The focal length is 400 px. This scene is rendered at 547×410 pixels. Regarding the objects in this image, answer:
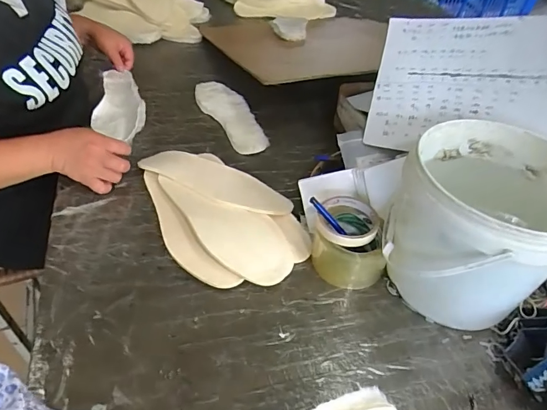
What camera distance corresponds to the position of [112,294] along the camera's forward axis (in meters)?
0.523

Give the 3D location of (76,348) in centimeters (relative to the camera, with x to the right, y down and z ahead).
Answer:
(-23.1, 16.8, 47.0)

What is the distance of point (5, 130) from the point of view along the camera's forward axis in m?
0.590

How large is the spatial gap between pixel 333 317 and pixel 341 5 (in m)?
1.200

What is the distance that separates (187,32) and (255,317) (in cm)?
87.5

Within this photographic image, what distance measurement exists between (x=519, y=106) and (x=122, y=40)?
77.0 cm

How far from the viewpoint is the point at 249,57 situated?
3.398 ft

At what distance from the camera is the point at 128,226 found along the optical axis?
0.604m

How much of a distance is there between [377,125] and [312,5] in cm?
83.1

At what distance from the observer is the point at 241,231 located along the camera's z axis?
57.4 cm

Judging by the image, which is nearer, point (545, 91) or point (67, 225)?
point (545, 91)

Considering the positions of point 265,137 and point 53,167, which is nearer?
point 53,167

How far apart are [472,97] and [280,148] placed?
0.347 meters

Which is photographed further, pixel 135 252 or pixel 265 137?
pixel 265 137

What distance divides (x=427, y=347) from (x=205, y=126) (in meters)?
0.581

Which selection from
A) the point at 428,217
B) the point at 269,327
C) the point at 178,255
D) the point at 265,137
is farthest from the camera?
the point at 265,137

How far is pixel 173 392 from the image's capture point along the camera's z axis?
436 millimetres

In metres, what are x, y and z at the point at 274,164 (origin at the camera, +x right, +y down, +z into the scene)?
(0.001, -0.075, 0.746)

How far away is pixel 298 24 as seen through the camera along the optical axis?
43.98 inches

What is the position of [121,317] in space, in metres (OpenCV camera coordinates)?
(-0.191, 0.141, 0.501)

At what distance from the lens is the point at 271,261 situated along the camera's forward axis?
0.549m

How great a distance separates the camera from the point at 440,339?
509mm

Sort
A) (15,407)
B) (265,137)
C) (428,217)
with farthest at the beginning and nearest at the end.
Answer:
(265,137) > (428,217) > (15,407)
